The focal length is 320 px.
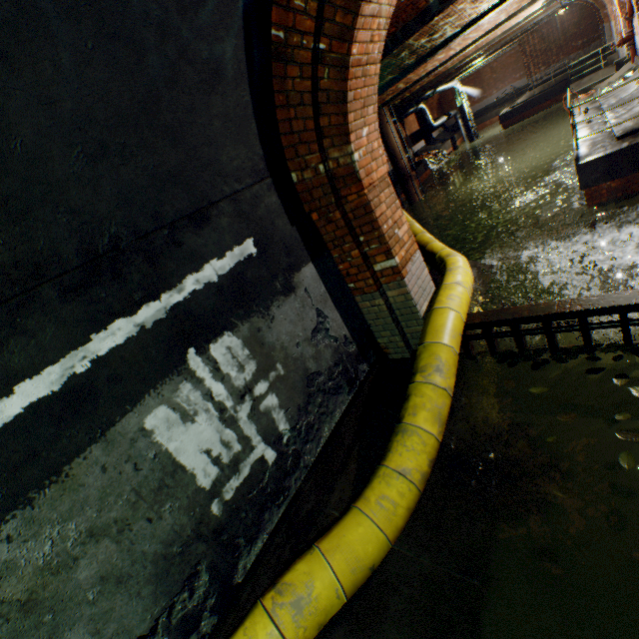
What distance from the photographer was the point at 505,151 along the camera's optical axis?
36.6 metres

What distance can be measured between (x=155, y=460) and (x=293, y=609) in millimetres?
1366

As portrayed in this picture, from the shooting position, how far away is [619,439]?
2688 mm

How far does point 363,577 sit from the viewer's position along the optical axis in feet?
7.79

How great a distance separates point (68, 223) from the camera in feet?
6.06

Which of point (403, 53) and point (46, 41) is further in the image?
point (403, 53)

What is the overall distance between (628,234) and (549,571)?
9873mm

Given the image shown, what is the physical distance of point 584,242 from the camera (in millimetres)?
13367

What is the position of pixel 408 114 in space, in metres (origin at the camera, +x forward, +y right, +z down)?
(26.64, 7.45, -17.11)

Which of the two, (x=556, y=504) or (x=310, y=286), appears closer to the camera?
(x=556, y=504)

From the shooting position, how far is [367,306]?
396 centimetres

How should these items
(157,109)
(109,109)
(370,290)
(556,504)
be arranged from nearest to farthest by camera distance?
(109,109) → (157,109) → (556,504) → (370,290)

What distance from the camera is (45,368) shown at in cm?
179

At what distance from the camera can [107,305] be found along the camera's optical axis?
204cm

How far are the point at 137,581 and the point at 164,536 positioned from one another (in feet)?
0.84

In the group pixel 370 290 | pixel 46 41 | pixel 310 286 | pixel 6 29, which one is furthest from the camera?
pixel 370 290

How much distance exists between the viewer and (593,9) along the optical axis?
75.7 feet

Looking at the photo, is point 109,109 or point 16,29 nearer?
point 16,29

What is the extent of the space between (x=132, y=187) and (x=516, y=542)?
3788mm

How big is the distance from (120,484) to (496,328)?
452 cm

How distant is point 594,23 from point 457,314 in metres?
35.1

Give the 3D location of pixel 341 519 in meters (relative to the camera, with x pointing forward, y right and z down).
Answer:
(2.64, 0.19, 1.65)

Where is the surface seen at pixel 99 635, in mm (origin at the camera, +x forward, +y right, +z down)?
(1849, -1274, 1828)
